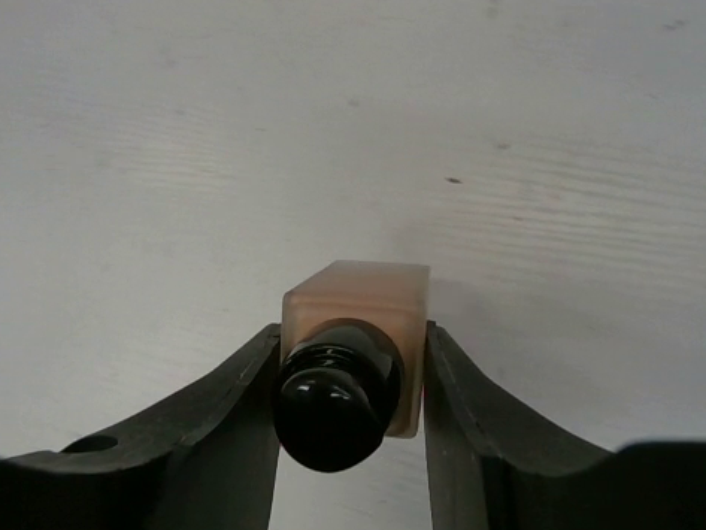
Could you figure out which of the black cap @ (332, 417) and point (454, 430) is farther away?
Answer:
The black cap @ (332, 417).
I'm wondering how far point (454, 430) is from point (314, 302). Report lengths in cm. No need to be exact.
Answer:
5 cm.
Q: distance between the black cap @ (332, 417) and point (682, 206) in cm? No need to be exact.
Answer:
15 cm.
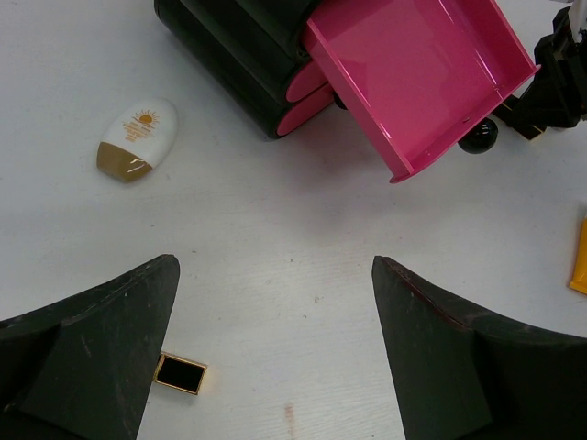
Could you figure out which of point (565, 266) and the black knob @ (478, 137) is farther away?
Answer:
Point (565, 266).
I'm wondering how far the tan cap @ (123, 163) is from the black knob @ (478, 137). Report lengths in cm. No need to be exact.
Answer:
31 cm.
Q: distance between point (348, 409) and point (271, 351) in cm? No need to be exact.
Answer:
9 cm.
